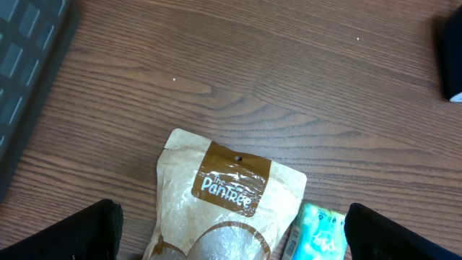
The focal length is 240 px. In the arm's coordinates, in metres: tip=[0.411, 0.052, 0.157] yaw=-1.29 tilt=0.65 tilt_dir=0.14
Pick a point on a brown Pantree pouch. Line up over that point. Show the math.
Brown Pantree pouch: at (229, 193)
Where the gripper would land: (216, 190)
Error right in the picture ≈ 0.013 m
Error up in the picture ≈ -0.004 m
Picture right, in the arm's axes = (cos(yaw), sin(yaw)) = (cos(-1.29), sin(-1.29)) = (0.277, -0.961)
Picture up, in the arm's axes = (-sin(yaw), cos(yaw)) = (0.961, 0.277)
Move = error right · picture right + error up · picture up = 0.013 · (0.277, -0.961) + (-0.004) · (0.961, 0.277) = (0.000, -0.014) m
Target = tip + move = (0.411, 0.052) + (0.000, -0.014) = (0.411, 0.038) m
Distance to move = √(0.000² + (-0.014)²) = 0.014 m
Lined up before the move (within 0.02 m)? 0.014 < 0.02, so yes
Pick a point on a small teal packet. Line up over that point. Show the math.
Small teal packet: at (316, 243)
Where the gripper would land: (216, 190)
Error right in the picture ≈ 0.100 m
Error up in the picture ≈ -0.051 m
Picture right, in the arm's axes = (cos(yaw), sin(yaw)) = (cos(-1.29), sin(-1.29)) = (0.277, -0.961)
Picture up, in the arm's axes = (-sin(yaw), cos(yaw)) = (0.961, 0.277)
Move = error right · picture right + error up · picture up = 0.100 · (0.277, -0.961) + (-0.051) · (0.961, 0.277) = (-0.021, -0.110) m
Target = tip + move = (0.411, 0.052) + (-0.021, -0.110) = (0.390, -0.058) m
Distance to move = √((-0.021)² + (-0.110)²) = 0.112 m
Lined up before the move (within 0.02 m)? 0.112 ≥ 0.02, so no
